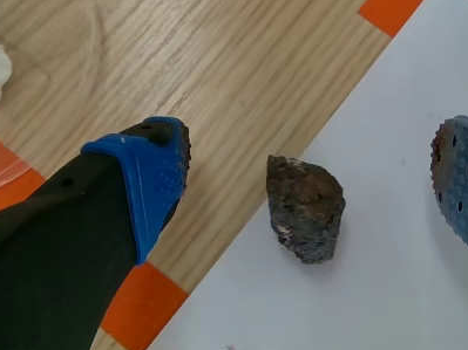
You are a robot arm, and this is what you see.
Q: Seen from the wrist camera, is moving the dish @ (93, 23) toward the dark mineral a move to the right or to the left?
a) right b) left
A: a) right
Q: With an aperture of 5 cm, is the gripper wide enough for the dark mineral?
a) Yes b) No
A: a) Yes
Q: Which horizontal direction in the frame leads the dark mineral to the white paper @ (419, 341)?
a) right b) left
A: a) right
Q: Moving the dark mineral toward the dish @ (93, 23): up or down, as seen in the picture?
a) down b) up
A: b) up
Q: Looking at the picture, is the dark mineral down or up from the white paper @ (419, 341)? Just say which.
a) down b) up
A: b) up
